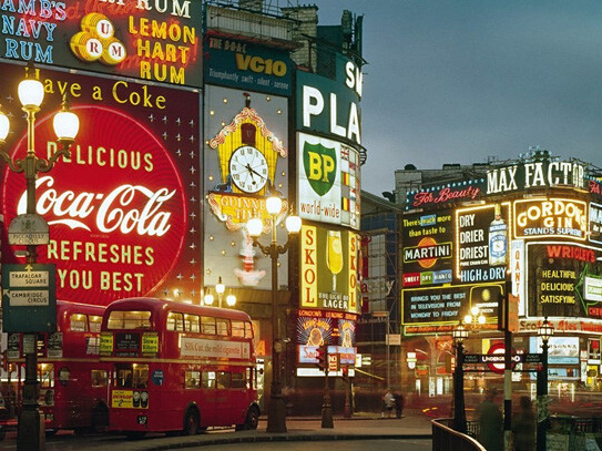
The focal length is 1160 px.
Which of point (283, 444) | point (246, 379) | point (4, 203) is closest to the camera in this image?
point (283, 444)

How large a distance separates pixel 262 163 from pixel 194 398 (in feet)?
105

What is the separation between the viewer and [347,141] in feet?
246

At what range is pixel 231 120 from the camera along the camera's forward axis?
68.5 metres

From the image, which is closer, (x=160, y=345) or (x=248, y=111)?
(x=160, y=345)

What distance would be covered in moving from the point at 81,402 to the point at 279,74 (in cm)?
3437

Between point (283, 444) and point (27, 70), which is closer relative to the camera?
point (27, 70)

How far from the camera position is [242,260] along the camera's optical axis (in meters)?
68.3

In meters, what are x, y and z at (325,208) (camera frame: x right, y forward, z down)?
(1.53, 73.02, -1.05)

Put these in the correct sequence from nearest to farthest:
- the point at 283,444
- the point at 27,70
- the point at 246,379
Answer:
the point at 27,70 < the point at 283,444 < the point at 246,379

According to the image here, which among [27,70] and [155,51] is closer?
[27,70]

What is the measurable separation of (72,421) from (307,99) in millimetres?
36190

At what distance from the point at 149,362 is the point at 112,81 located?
29022 mm

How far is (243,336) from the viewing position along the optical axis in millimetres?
43262

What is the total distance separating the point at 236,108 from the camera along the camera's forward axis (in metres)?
68.7

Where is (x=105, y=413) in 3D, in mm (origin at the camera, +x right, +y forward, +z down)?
(-7045, 41838, 6805)

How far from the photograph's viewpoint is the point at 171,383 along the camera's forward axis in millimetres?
37772

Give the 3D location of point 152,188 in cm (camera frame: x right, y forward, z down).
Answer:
(-820, 6398, -202)

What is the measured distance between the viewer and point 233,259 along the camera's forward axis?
68.0m

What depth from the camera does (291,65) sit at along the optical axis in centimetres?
7162

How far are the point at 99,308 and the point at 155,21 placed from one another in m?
26.9

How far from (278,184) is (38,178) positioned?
54.3ft

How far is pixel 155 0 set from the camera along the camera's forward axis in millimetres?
64672
